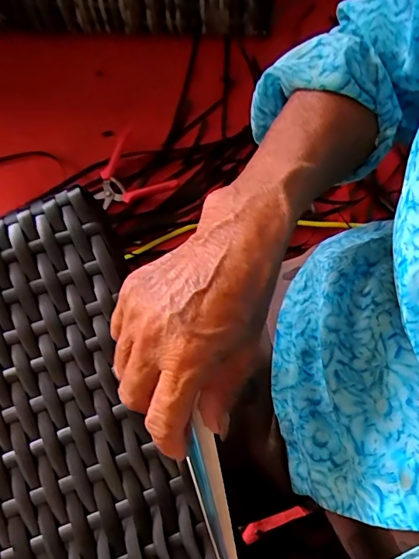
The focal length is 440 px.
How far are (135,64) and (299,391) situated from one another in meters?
0.80

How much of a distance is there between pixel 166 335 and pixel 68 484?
12.6 centimetres

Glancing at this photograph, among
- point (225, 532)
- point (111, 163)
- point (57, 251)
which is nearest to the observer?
point (225, 532)

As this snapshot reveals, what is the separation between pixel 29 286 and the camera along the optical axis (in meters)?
0.30

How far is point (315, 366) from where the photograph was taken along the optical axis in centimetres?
29.8

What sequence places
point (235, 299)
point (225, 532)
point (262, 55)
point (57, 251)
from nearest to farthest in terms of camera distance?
point (235, 299)
point (225, 532)
point (57, 251)
point (262, 55)

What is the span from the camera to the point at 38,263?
305 mm

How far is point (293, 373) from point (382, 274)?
3.51 inches

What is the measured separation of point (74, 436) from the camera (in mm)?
270

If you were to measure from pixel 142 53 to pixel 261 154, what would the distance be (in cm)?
74.7

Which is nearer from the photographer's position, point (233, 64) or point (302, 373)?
point (302, 373)

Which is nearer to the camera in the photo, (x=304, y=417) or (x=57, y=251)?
(x=304, y=417)

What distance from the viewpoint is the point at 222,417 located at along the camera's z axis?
0.25 m

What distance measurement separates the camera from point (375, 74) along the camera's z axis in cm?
27.7

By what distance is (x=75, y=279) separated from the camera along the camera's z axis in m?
0.30

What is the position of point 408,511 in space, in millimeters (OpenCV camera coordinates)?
(103, 120, 206)

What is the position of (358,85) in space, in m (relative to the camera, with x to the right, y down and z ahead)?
(0.090, -0.114, 0.272)

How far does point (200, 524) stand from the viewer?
0.805 feet

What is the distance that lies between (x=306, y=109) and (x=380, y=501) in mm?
230

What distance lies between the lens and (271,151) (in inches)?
10.36

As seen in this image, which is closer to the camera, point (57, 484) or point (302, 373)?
point (57, 484)

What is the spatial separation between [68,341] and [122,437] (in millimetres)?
70

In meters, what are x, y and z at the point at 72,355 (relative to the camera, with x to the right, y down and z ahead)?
(-0.085, 0.050, 0.286)
